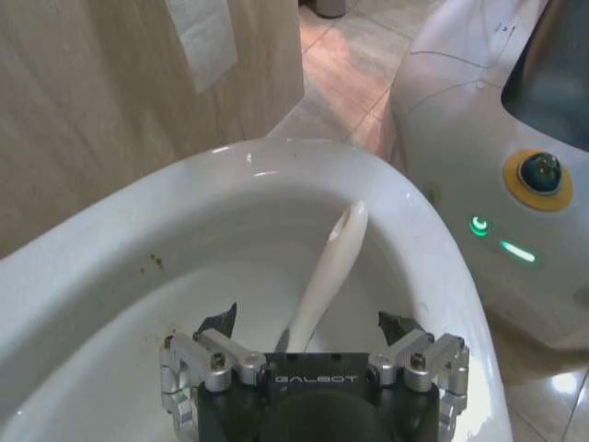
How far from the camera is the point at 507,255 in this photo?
1.489 ft

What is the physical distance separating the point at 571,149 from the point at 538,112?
75 mm

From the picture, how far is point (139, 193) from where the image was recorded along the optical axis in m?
0.281

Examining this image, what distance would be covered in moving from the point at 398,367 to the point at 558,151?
46.8 centimetres

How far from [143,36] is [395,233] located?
47.5 centimetres

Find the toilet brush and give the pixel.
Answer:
[324,273]

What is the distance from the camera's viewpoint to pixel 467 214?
1.574ft

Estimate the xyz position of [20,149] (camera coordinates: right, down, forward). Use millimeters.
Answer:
(-400, -83, 434)

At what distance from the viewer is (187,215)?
0.924 feet

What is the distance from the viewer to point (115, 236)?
0.858 feet

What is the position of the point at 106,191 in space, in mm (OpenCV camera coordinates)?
(-349, -47, 549)

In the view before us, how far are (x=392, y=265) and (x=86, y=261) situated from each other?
26.6cm

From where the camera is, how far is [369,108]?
3.018ft

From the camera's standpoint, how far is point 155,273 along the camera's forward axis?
0.286 m

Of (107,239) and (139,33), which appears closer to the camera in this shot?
(107,239)

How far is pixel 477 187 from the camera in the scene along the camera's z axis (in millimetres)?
462

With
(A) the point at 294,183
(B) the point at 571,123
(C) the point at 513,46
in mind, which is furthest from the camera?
(C) the point at 513,46

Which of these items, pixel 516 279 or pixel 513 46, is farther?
pixel 513 46
